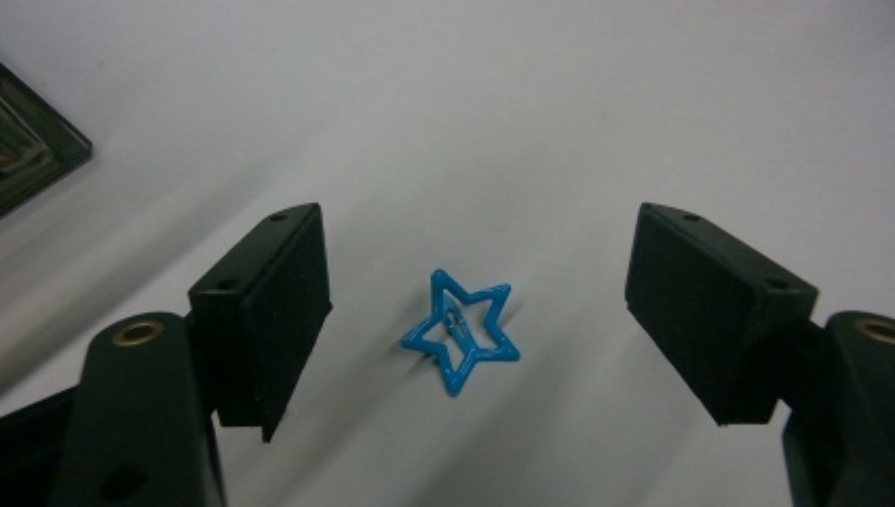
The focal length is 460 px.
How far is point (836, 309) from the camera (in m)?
0.127
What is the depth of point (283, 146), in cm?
15.4
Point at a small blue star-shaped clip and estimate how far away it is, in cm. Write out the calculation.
Location: (446, 315)
Opposite edges: (445, 381), (486, 290)
Apparent span = √((486 − 445)² + (381 − 290)²) = 100 px
Real span ≈ 2.7 cm
Distance from the camera = focal length × real span ÷ apparent span = 460 × 2.7 ÷ 100 = 12.4 cm
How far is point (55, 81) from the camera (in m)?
0.168
